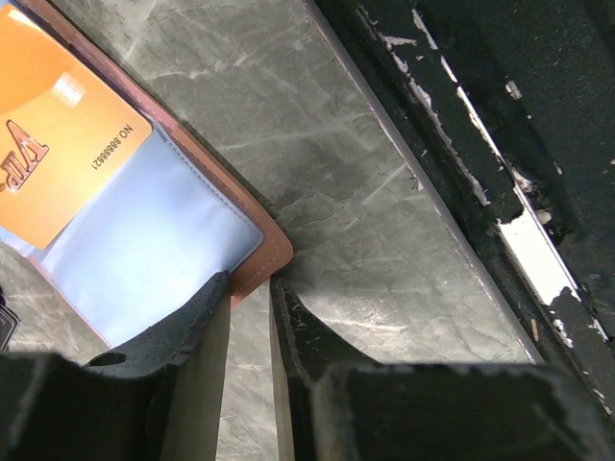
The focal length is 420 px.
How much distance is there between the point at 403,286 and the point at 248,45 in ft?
0.29

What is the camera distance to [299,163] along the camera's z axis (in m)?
0.13

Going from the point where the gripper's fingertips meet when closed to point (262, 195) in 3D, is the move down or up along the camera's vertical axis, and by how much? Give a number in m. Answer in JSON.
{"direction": "up", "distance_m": 0.030}

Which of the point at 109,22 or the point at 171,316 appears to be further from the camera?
the point at 109,22

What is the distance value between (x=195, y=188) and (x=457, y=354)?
106mm

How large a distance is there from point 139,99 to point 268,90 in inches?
1.77

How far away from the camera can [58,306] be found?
19.0 centimetres

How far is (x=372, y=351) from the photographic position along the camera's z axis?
0.15 metres

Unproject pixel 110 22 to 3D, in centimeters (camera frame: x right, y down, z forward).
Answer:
(-6.3, -6.7, 12.7)

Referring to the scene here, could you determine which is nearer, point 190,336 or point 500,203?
point 190,336

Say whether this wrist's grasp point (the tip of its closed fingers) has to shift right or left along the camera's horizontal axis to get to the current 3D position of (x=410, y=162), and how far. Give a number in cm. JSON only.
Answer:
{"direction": "right", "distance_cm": 5.0}

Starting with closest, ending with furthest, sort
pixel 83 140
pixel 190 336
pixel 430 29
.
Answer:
pixel 190 336
pixel 430 29
pixel 83 140

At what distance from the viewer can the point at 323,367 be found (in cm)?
7.0

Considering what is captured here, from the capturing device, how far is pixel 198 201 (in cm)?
14.2

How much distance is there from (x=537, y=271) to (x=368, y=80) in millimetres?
74

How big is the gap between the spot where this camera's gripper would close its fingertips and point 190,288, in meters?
0.03

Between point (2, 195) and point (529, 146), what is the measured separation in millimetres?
180

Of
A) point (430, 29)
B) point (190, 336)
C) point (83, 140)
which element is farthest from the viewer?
point (83, 140)

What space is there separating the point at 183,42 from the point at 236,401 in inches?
5.82

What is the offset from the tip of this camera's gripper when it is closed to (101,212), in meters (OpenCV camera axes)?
(-0.059, -0.025, 0.006)

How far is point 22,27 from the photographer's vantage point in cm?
11.7

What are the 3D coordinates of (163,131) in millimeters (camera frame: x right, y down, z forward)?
(-49, -34, 136)

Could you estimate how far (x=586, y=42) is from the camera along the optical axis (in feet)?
0.33

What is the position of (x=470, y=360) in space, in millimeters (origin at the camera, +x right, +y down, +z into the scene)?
(55, 44, 146)

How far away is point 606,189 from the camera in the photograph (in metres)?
0.11

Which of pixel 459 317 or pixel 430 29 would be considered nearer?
pixel 430 29

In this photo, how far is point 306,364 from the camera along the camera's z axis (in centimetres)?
7.1
